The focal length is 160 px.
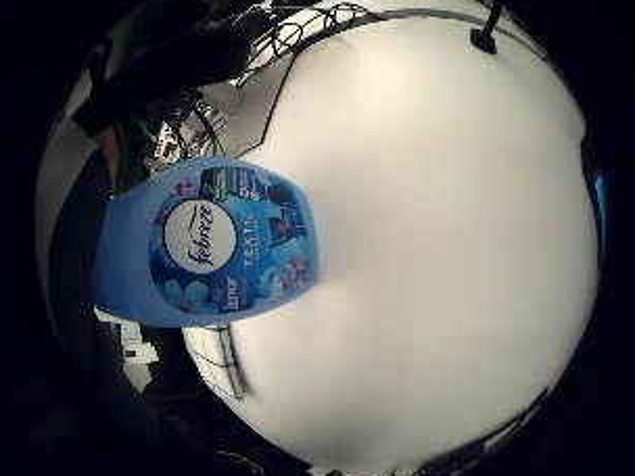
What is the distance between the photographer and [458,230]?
0.236 feet

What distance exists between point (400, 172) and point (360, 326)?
0.11 m

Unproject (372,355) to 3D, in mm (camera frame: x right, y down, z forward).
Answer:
(39, 85, 93)

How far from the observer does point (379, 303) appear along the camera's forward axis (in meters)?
0.10

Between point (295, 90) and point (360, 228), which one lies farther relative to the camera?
point (295, 90)

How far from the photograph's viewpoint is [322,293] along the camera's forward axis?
0.12 metres

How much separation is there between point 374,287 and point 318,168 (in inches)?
4.08

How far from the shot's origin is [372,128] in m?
0.10

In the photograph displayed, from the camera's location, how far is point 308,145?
0.443 ft

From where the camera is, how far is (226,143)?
216 mm

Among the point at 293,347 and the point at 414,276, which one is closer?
the point at 414,276

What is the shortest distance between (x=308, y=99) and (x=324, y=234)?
0.519 ft

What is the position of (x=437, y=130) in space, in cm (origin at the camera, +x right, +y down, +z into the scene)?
(8.4, -7.3, 7.6)

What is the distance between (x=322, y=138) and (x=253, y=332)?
21.6cm

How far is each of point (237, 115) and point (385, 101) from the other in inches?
10.12

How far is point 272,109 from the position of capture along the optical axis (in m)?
0.17

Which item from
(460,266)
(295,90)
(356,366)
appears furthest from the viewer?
(295,90)

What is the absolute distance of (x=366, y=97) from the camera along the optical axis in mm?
104

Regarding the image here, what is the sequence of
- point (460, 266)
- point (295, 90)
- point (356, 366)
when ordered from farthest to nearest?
1. point (295, 90)
2. point (356, 366)
3. point (460, 266)

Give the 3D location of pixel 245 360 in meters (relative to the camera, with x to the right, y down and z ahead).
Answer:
(-0.095, 0.165, 0.167)

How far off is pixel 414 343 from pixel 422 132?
142 millimetres

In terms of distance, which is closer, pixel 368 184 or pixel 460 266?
pixel 460 266

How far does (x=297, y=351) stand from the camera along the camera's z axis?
0.13 m
